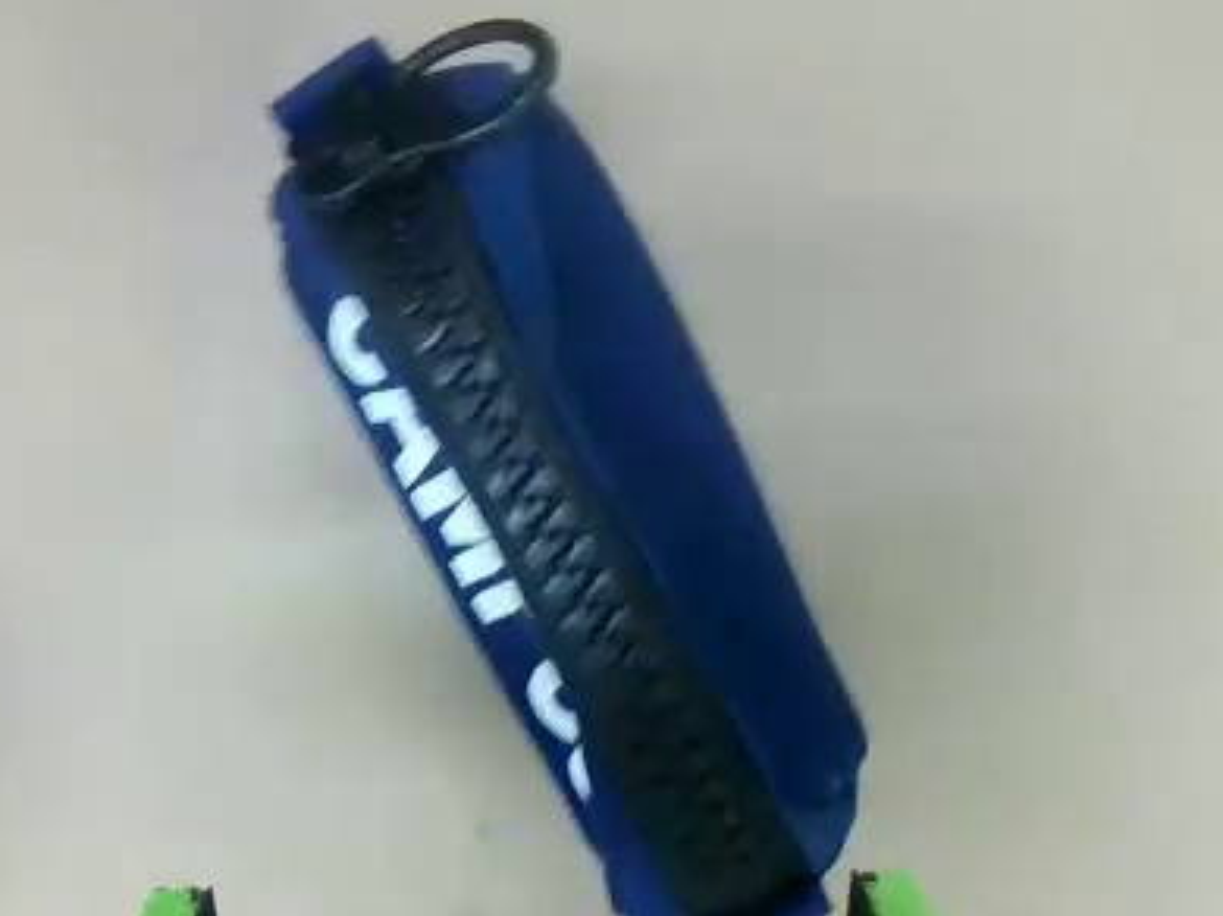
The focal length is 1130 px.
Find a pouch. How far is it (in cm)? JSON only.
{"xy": [556, 597], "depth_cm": 21.5}
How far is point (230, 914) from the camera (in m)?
0.333
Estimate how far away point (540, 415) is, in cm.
20.9
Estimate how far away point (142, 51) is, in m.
0.287
